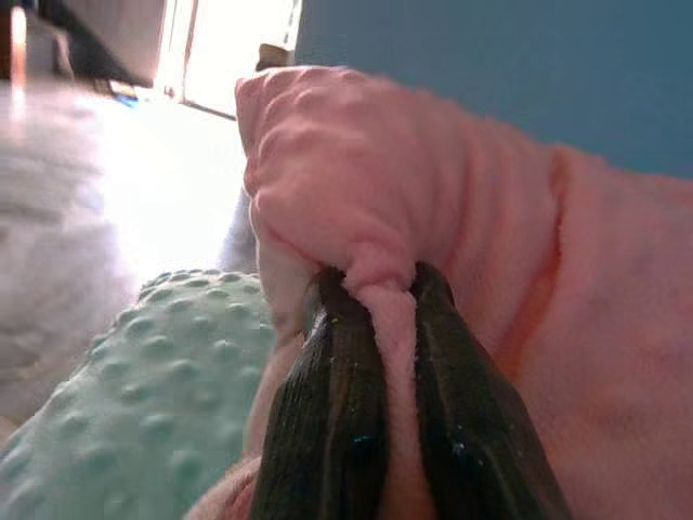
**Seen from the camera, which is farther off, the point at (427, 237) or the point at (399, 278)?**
point at (427, 237)

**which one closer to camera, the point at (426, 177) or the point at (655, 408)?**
point at (655, 408)

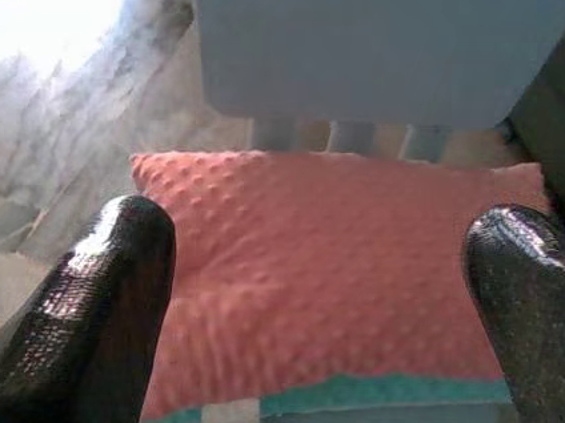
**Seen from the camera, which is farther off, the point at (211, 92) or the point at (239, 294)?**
point at (211, 92)

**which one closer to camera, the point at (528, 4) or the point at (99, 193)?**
point at (528, 4)

